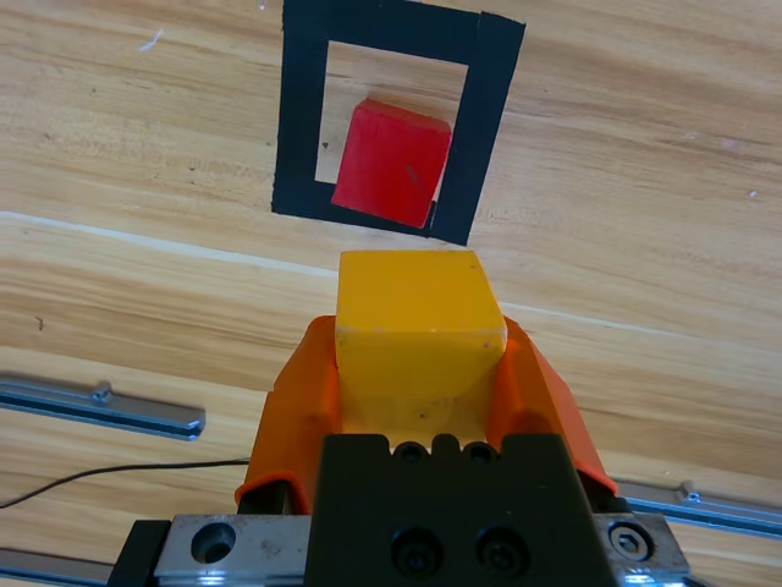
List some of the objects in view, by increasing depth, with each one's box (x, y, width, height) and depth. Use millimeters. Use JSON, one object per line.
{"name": "red block", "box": [331, 99, 120, 128], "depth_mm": 191}
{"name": "metal rail", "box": [0, 373, 205, 67], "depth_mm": 299}
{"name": "metal rail", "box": [618, 481, 164, 58], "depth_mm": 312}

